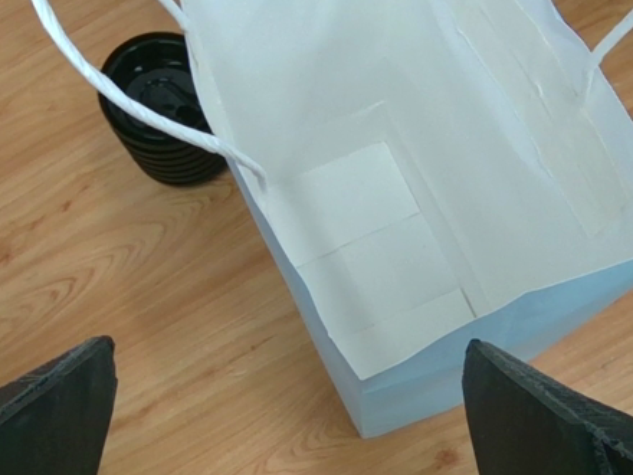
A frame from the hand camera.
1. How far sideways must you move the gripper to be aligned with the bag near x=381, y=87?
6.1 cm right, approximately.
